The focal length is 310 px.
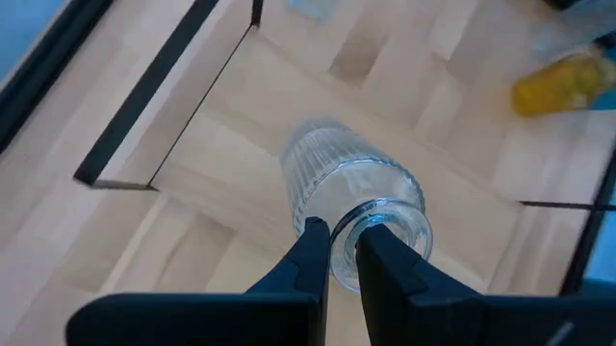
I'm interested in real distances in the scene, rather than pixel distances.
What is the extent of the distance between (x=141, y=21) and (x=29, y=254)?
26.9cm

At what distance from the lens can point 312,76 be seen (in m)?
0.342

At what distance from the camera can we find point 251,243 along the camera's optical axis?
14.11 inches

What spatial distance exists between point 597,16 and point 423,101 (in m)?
0.253

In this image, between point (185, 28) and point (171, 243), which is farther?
point (171, 243)

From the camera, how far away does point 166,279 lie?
1.101ft

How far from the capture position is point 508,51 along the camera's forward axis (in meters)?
0.461

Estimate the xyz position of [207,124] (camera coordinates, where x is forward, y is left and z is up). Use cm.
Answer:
(31.6, 10.5, 5.3)

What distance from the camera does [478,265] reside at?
379mm

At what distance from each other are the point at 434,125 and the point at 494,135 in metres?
0.099

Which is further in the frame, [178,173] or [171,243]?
[171,243]

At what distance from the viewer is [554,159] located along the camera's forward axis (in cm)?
47.1

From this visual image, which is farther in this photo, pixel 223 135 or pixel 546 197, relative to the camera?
pixel 546 197

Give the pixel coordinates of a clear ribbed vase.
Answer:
(351, 193)

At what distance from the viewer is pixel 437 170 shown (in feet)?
1.223

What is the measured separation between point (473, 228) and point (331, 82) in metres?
0.246

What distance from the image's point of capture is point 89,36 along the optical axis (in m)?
0.330

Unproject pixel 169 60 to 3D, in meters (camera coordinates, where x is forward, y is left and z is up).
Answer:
(0.180, 0.082, 0.068)
